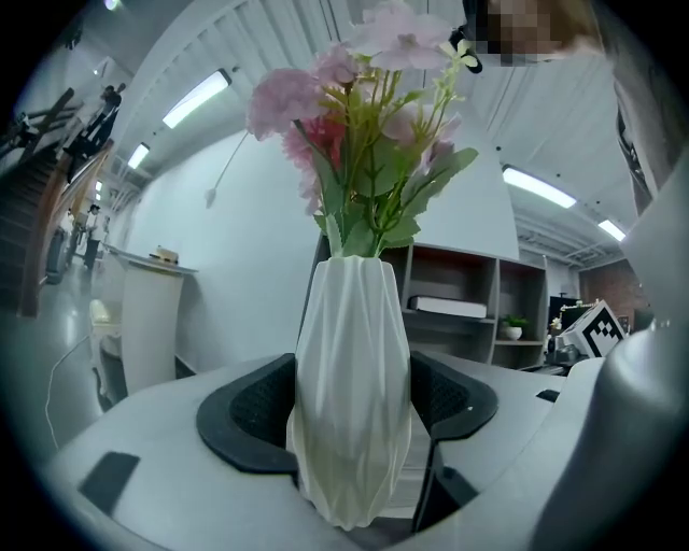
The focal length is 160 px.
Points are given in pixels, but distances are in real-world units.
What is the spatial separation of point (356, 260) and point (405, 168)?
0.208 feet

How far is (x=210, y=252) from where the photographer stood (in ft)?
2.70

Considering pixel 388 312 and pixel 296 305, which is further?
pixel 296 305

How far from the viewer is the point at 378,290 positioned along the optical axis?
93mm

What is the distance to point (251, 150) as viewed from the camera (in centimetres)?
96.2

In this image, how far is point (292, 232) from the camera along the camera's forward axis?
737 mm

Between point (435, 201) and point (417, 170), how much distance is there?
69.5 centimetres

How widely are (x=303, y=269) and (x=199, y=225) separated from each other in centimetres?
94.5

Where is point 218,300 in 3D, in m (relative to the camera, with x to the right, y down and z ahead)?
(-0.705, 0.138, 0.748)

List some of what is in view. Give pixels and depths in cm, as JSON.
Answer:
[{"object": "white vase", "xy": [352, 397], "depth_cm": 7.8}]

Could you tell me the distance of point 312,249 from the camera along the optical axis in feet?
2.31

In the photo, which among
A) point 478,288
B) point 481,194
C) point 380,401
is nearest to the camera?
point 380,401

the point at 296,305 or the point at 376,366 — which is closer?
the point at 376,366

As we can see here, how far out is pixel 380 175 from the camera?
0.09 meters

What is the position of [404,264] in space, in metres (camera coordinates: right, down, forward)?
(0.215, -0.043, 0.592)

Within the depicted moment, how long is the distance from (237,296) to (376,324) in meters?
0.86

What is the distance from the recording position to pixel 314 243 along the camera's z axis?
2.315ft

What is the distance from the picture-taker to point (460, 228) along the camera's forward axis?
59.0cm
